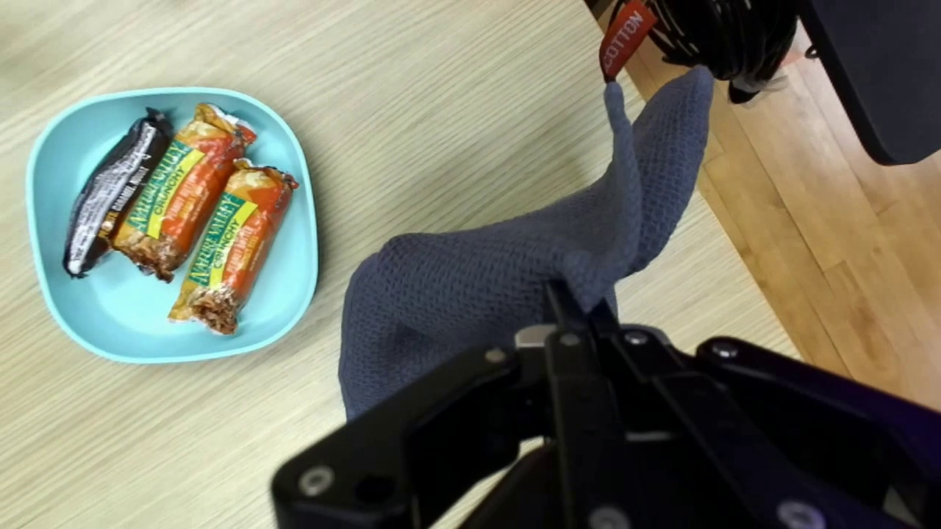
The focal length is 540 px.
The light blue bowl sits 39.3 centimetres from the camera.
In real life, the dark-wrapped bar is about 12.3 centimetres long.
